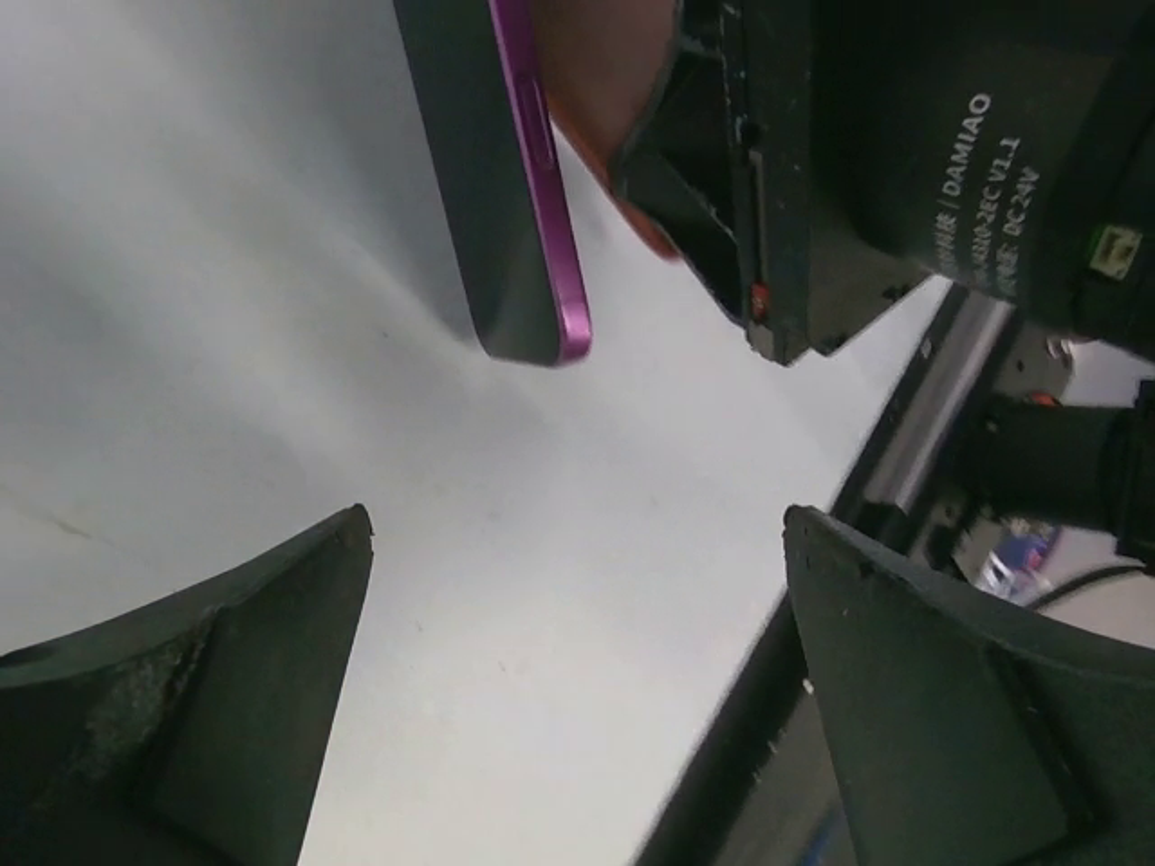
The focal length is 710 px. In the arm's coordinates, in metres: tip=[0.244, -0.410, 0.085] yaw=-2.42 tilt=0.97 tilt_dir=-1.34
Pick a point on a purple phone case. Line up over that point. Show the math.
Purple phone case: at (471, 53)
Going straight down, the gripper lands at: (439, 485)
Gap right in the image ≈ -0.006 m, ignoring height (the point only appears right of the landing spot because of the viewpoint)
Gap up in the image ≈ 0.107 m
Image right, in the arm's axes = (cos(yaw), sin(yaw)) = (cos(-2.42), sin(-2.42)) = (-0.751, -0.661)
Image up, in the arm's axes = (-sin(yaw), cos(yaw)) = (0.661, -0.751)
Move = gap right × image right + gap up × image up = -0.006 × (-0.751, -0.661) + 0.107 × (0.661, -0.751) = (0.075, -0.076) m
New position = tip + move = (0.244, -0.410) + (0.075, -0.076) = (0.319, -0.486) m
Distance to move = √(0.075² + (-0.076)²) = 0.107 m
Lined up already (within 0.02 m)? 0.107 ≥ 0.02, so no
